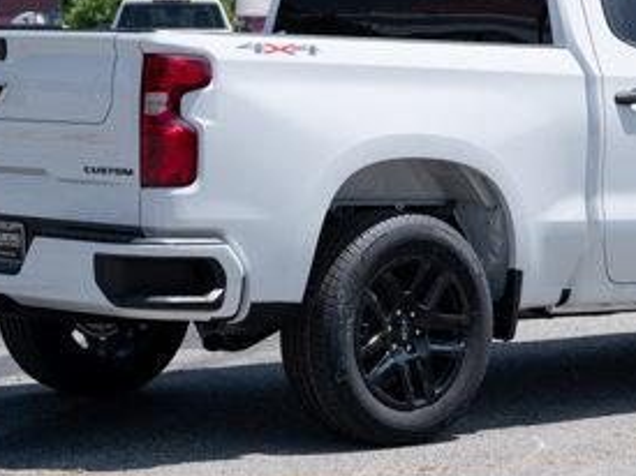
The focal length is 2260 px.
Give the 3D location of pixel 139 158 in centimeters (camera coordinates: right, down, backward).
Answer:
(-60, -27, -764)

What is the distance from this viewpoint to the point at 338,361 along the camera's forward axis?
7.97 metres

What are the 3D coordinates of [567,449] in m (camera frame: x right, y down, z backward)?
(0.91, 0.77, -8.24)

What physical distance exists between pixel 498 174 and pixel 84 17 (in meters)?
72.0

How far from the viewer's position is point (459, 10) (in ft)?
30.4

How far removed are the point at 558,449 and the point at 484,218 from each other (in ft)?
3.24

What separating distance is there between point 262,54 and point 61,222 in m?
0.92

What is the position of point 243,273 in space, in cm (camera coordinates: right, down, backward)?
(-25, 12, -772)

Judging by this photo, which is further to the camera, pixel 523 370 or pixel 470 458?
pixel 523 370

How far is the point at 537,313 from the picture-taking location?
8.88 m

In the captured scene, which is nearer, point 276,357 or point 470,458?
point 470,458

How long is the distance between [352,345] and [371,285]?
252 millimetres

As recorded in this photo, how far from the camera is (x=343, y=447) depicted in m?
8.26

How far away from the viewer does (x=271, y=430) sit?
865cm

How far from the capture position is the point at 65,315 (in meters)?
8.36

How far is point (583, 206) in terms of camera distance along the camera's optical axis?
8.72m

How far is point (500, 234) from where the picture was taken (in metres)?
8.66

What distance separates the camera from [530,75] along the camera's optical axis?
8539mm

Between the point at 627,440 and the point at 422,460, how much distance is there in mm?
880

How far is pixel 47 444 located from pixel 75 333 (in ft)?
4.02
